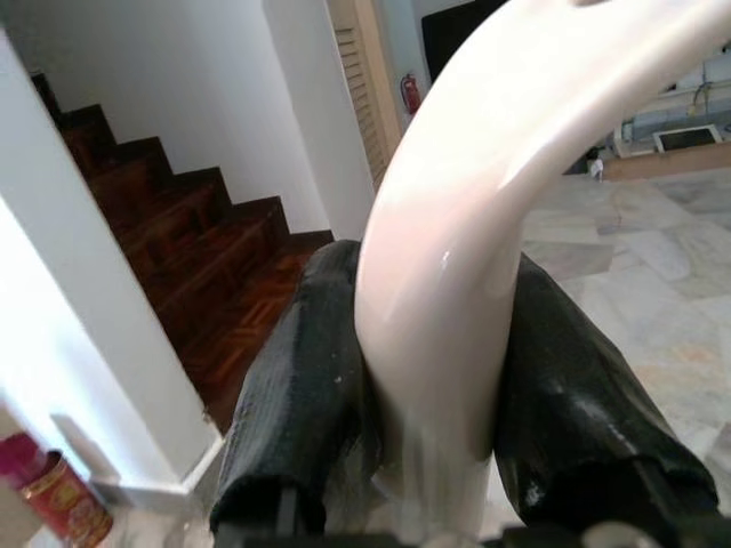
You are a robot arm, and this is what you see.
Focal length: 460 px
**Question:** Does point (374, 476) sit beyond the 4.5 cm mark from the camera?
**Answer:** yes

**Question:** Distance from camera to point (199, 489) minus distance to point (478, 434): what is it in centimeters? Round it. Reply in plain English.
**Answer:** The gap is 95 cm.

**Question:** Is point (459, 335) or is point (25, 138) the farther one from the camera? Reply in plain English.
**Answer:** Point (25, 138) sits farther back.

